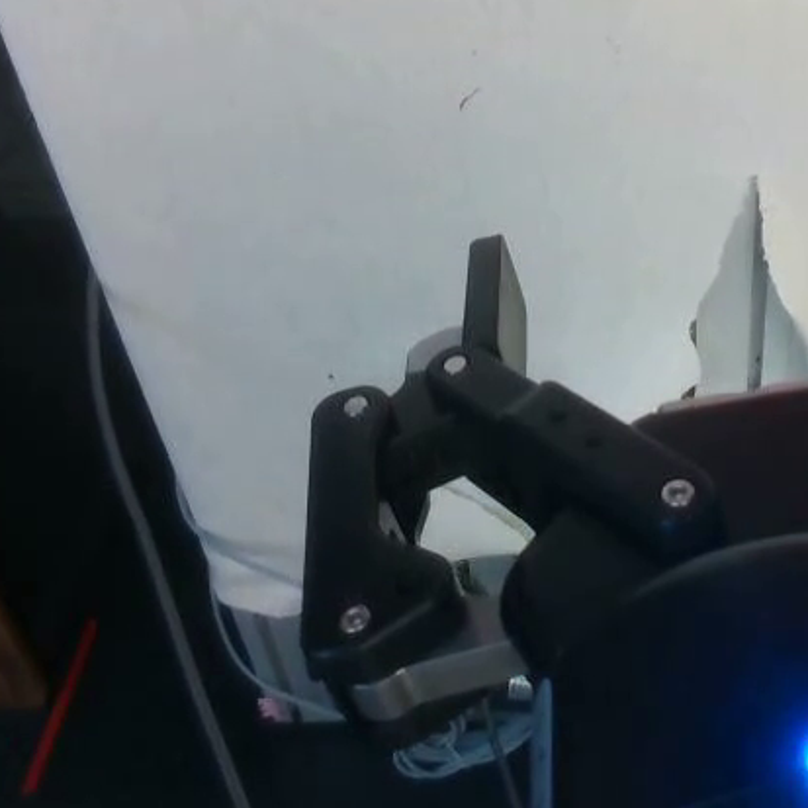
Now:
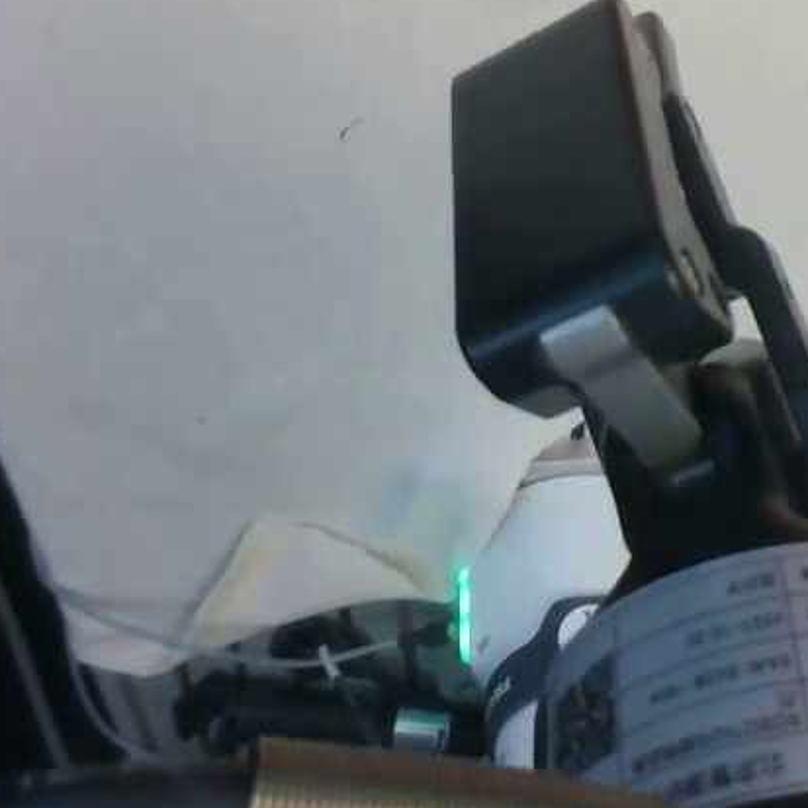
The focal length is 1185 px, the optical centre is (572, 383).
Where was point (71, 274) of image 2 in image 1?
[214, 236]
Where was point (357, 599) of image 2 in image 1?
[474, 553]
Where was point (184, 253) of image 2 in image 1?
[316, 217]
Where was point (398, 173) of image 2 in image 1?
[513, 140]
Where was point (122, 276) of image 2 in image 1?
[259, 239]
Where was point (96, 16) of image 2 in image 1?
out of view
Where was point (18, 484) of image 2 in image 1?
[166, 432]
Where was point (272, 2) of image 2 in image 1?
out of view
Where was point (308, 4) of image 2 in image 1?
out of view
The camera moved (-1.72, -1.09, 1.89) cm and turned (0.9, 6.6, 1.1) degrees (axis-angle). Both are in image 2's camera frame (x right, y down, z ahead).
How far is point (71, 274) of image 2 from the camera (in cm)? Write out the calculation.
In image 1: (214, 236)
Lens distortion: small
Corrected for the turn = (214, 236) rotated by (-0.9, -6.6, -1.1) degrees = (57, 257)
Parallax in y = 257 - 274 = -17 px
Pixels from centre = 257 - 383 = -126 px
Depth = (focal length * move down - pixels from centre * move ahead) / parallax = (1185 * (-1.09) - (-126) * 1.89) / (-17) = (-1291.65 - (-238.14)) / (-17) = -1053.51 / (-17) = 62.0 cm
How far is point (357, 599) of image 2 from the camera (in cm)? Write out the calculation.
In image 1: (474, 553)
Lens distortion: small
Corrected for the turn = (474, 553) rotated by (-0.9, -6.6, -1.1) degrees = (338, 578)
Parallax in y = 578 - 599 = -21 px
Pixels from centre = 578 - 383 = 195 px
Depth = (focal length * move down - pixels from centre * move ahead) / parallax = (1185 * (-1.09) - 195 * 1.89) / (-21) = (-1291.65 - 368.55) / (-21) = -1660.2 / (-21) = 79.1 cm
